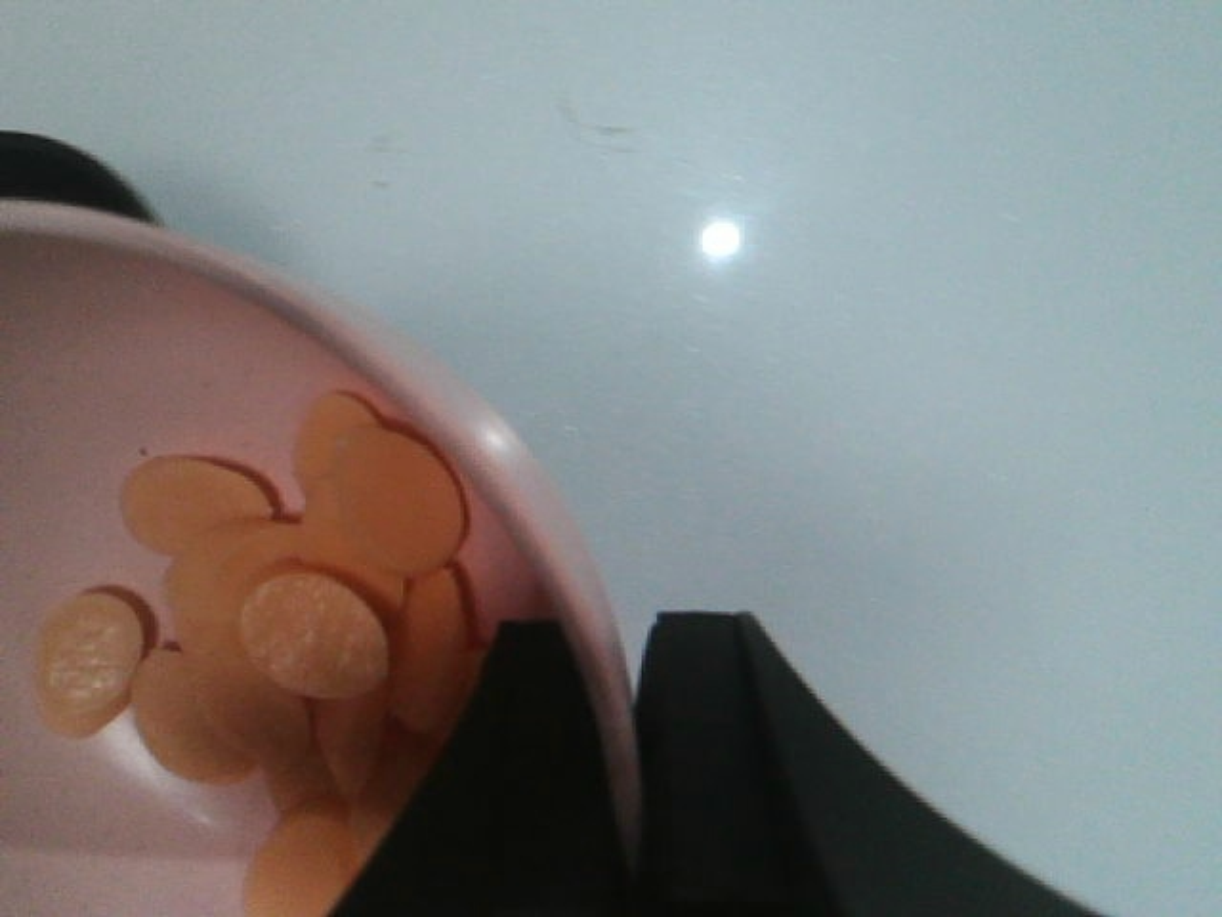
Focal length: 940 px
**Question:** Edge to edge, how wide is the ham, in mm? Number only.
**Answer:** 21

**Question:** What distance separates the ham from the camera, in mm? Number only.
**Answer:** 140

